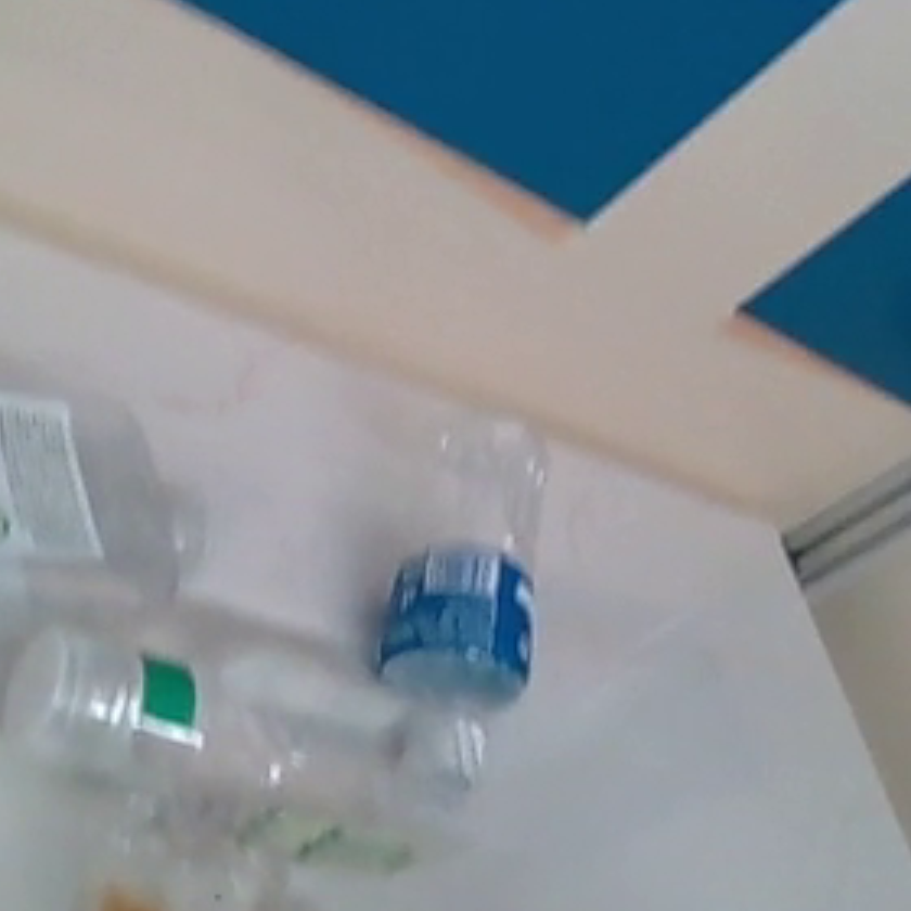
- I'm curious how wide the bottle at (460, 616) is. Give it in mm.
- about 51 millimetres
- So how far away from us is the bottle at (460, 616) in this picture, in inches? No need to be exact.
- about 20 inches
